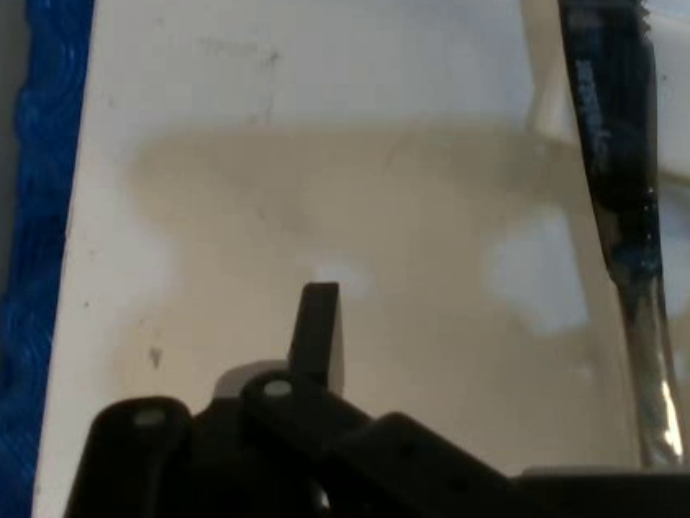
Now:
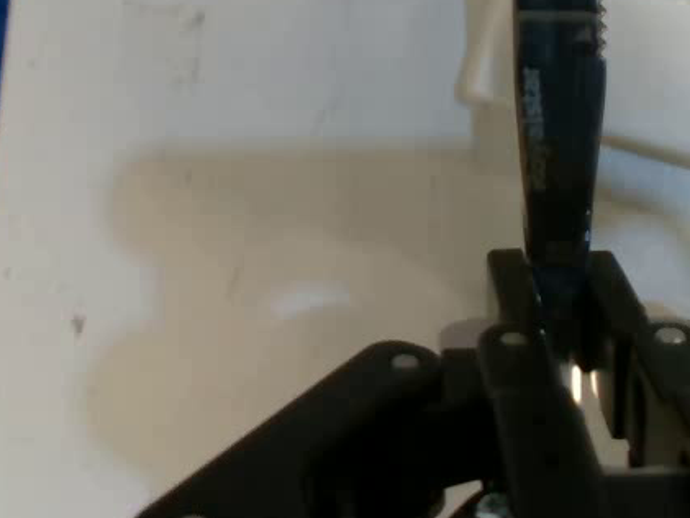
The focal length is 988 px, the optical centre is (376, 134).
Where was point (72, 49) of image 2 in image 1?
[153, 85]
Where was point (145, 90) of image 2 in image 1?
[222, 125]
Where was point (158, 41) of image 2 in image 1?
[235, 78]
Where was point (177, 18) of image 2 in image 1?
[254, 55]
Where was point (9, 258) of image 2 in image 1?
[91, 286]
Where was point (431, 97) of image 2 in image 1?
[503, 133]
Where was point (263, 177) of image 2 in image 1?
[337, 210]
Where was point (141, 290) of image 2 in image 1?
[219, 318]
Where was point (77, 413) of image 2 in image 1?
hidden
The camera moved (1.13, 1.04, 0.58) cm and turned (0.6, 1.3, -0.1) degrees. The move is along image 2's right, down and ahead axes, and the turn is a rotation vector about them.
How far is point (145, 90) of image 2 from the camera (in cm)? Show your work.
Same point in image 1: (222, 125)
Lens distortion: small
With the camera's turn undone = (222, 125) rotated by (-0.6, -1.3, 0.1) degrees = (199, 135)
Shift in x = 199 - 145 = 54 px
Pixels from centre = 199 - 376 = -177 px
Depth = (focal length * move right - pixels from centre * move ahead) / shift = (988 * 1.13 - (-177) * 0.58) / 54 = (1116.44 - (-102.66)) / 54 = 1219.1 / 54 = 22.6 cm
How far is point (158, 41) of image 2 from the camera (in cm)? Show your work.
Same point in image 1: (235, 78)
Lens distortion: small
With the camera's turn undone = (235, 78) rotated by (-0.6, -1.3, 0.1) degrees = (212, 88)
Shift in x = 212 - 158 = 54 px
Pixels from centre = 212 - 376 = -164 px
Depth = (focal length * move right - pixels from centre * move ahead) / shift = (988 * 1.13 - (-164) * 0.58) / 54 = (1116.44 - (-95.12)) / 54 = 1211.56 / 54 = 22.4 cm
